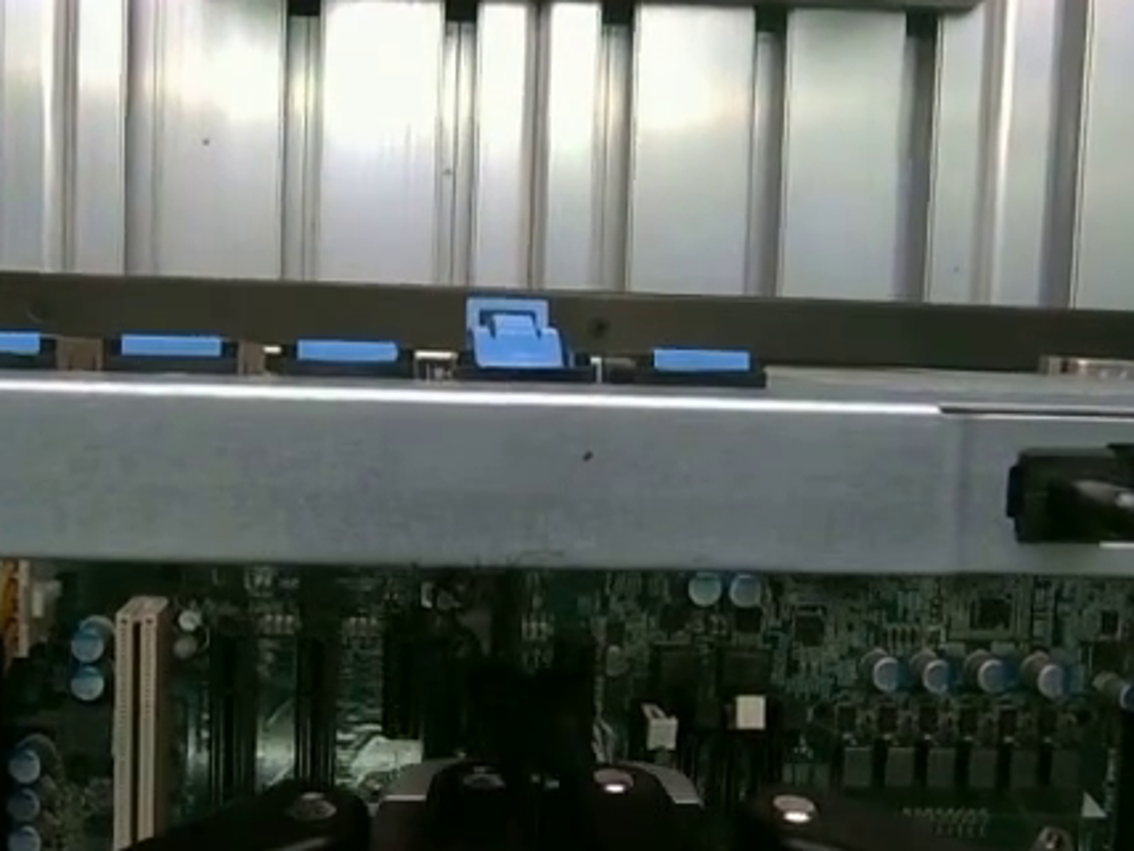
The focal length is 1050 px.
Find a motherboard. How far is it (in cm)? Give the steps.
Position in the image: (968, 703)
Endpoints: (11, 727), (1119, 727)
Span in pixels = 1119 - 11 = 1108 px
Actual span ≈ 27.3 cm
Distance from the camera = focal length × actual span / span in pixels = 1050 × 27.3 / 1108 = 25.9 cm
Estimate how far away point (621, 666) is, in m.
0.253
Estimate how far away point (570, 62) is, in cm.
26.7
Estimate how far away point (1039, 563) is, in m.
0.103
